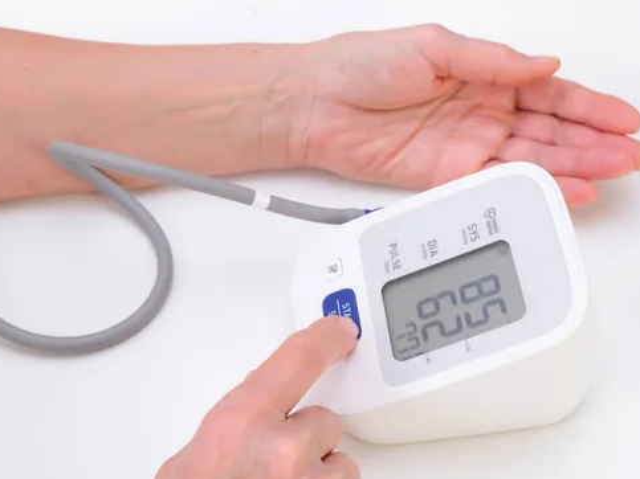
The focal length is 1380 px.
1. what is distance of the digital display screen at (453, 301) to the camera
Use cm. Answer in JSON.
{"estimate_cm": 60.8}
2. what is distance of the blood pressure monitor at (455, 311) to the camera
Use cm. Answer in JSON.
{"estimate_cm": 60.5}
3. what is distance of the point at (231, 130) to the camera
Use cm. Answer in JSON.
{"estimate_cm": 71.8}
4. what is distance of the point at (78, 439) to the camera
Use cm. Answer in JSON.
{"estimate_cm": 64.6}
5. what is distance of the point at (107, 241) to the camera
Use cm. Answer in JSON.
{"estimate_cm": 70.3}
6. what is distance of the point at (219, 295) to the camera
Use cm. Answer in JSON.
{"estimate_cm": 68.3}
